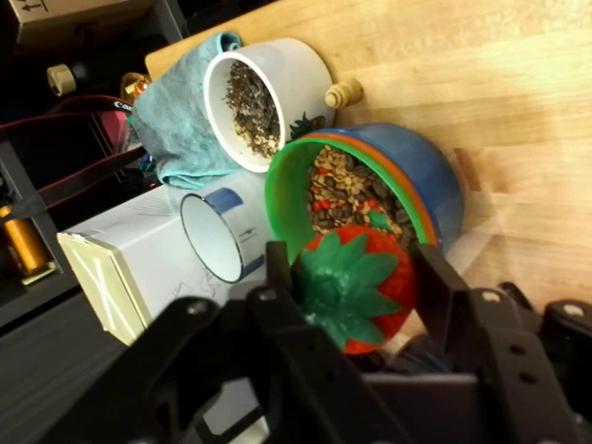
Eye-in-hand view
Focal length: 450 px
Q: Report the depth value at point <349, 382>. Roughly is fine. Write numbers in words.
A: eight centimetres
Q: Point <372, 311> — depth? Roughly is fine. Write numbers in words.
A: fourteen centimetres
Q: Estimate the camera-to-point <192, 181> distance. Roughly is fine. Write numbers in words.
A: forty-five centimetres
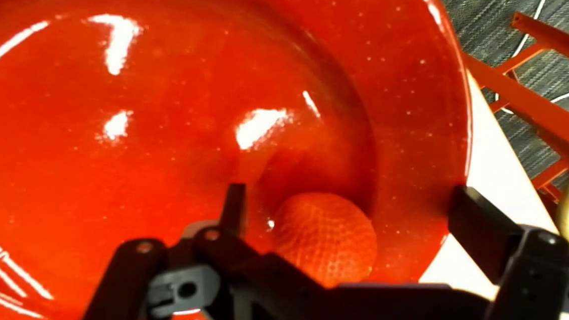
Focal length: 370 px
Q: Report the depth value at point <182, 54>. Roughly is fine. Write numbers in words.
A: fourteen centimetres
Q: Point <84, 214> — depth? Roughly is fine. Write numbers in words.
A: seventeen centimetres
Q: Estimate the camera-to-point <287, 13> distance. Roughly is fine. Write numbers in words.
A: thirteen centimetres
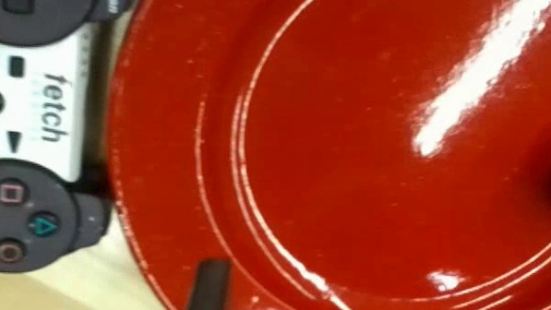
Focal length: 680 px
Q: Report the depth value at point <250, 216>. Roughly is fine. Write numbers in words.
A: twenty-nine centimetres
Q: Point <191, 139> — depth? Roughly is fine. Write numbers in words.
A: twenty-six centimetres
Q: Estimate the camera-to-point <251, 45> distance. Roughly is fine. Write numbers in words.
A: twenty-six centimetres
